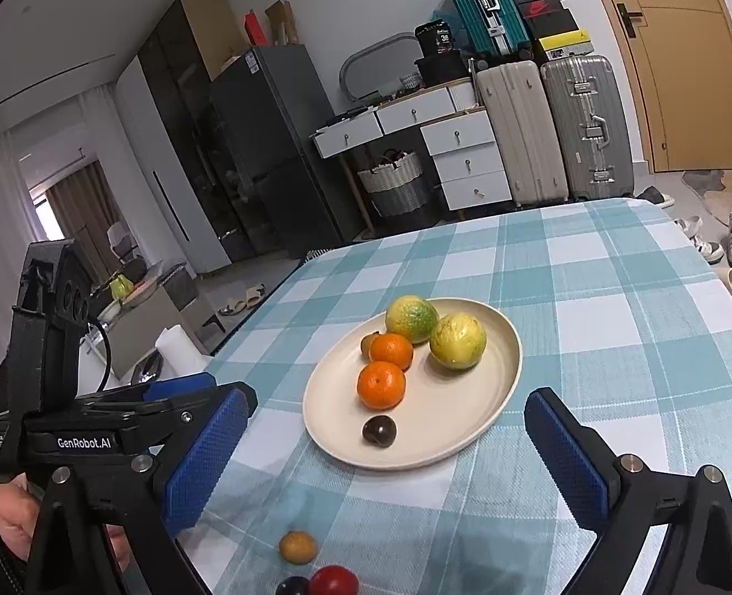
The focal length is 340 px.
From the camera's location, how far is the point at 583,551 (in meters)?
0.118

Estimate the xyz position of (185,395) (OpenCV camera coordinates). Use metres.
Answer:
(-0.088, 0.047, 0.142)

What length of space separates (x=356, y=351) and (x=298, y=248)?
2111 millimetres

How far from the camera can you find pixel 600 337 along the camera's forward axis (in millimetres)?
242

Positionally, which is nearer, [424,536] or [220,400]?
[220,400]

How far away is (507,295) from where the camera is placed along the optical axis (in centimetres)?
35.4

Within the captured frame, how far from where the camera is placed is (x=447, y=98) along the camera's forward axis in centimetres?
139.9

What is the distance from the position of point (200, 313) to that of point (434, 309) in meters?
1.687

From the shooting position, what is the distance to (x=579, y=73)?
994mm

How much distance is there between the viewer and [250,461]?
11.51 inches

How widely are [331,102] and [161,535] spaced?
8.233ft

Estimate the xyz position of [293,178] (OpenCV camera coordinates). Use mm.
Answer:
(-465, -743, 2008)

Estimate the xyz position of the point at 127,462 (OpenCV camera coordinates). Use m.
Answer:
(-0.062, 0.042, 0.063)

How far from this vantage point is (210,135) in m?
2.214

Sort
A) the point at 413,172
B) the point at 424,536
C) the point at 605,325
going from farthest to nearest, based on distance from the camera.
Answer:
1. the point at 413,172
2. the point at 605,325
3. the point at 424,536

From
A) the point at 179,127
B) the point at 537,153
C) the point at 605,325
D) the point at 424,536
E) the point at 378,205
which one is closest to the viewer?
the point at 424,536

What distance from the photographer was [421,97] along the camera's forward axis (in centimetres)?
144.2

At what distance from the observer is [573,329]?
0.875ft

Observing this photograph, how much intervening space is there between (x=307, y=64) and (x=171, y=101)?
4.074 ft

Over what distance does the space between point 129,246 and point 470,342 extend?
4312 mm

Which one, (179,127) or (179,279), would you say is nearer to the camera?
(179,279)

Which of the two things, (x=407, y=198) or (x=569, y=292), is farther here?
(x=407, y=198)

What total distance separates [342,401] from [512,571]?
217mm
